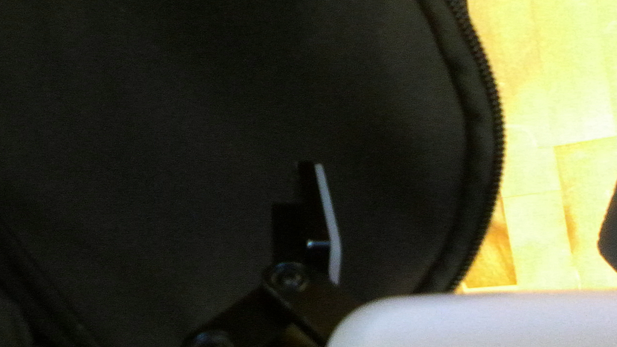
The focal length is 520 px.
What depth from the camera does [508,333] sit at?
0.258 ft

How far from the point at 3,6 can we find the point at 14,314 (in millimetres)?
136

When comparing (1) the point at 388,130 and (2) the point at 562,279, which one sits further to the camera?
(2) the point at 562,279

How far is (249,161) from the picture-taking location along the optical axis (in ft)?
0.69

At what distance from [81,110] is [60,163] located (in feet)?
0.09

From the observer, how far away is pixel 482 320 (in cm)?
8.0

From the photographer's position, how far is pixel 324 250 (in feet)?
0.37

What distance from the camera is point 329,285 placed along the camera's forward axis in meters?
0.10

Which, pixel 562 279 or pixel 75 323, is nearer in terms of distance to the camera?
pixel 75 323

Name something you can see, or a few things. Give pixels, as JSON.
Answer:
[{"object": "long curved zipper", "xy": [485, 84]}]

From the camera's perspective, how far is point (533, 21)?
26.4 centimetres

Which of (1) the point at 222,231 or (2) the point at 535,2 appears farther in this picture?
(2) the point at 535,2

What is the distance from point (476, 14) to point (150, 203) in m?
0.19

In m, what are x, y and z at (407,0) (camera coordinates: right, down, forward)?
(0.033, -0.059, 0.176)

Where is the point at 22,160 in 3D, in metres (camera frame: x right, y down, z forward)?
(-0.123, -0.005, 0.211)

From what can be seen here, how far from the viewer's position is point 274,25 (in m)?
0.19

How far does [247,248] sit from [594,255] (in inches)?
7.45

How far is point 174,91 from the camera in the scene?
0.20 m
